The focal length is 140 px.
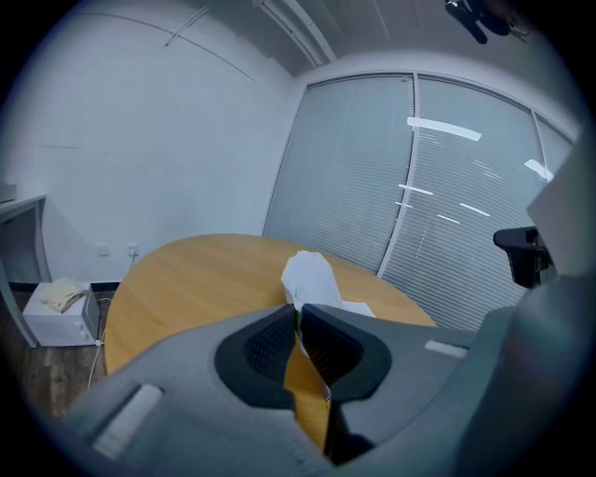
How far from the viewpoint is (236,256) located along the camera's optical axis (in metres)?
0.47

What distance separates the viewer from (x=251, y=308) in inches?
10.15

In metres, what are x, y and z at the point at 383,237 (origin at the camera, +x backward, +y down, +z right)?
(-0.799, 0.002, 0.531)

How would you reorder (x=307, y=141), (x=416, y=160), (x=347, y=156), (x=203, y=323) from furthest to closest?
(x=307, y=141)
(x=347, y=156)
(x=416, y=160)
(x=203, y=323)

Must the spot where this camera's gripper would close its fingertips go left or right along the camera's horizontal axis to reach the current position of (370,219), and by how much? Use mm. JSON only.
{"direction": "right", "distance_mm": 458}

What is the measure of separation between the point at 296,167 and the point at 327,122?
49.2 cm

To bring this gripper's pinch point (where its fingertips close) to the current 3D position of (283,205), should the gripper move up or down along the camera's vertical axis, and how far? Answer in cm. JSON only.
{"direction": "up", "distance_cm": 34.0}

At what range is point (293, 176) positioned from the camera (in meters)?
1.20

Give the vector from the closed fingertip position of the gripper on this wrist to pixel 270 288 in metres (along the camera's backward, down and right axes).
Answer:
(-0.243, 0.083, -0.081)

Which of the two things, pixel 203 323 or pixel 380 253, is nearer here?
pixel 203 323

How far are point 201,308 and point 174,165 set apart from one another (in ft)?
3.61

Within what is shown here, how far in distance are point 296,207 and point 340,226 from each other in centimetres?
41.7

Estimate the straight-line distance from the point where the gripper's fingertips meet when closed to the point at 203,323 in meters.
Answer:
0.20

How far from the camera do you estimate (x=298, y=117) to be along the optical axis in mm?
1187

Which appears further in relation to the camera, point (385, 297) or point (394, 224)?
point (394, 224)

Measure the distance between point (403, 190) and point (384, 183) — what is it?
0.430ft

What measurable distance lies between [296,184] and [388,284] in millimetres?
1011

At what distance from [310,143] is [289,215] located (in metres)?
0.67

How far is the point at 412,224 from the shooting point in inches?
27.55

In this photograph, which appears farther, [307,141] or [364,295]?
[307,141]

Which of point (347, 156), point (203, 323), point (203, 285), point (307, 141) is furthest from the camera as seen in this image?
point (307, 141)

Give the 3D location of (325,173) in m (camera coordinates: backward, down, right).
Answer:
(-1.030, -0.492, 0.212)

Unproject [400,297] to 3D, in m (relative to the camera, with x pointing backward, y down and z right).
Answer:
(-0.496, 0.262, 0.441)

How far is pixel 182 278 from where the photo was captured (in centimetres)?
26.4

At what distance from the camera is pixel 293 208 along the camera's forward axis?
1.19m

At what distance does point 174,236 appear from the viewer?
88.1 centimetres

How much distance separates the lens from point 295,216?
3.867ft
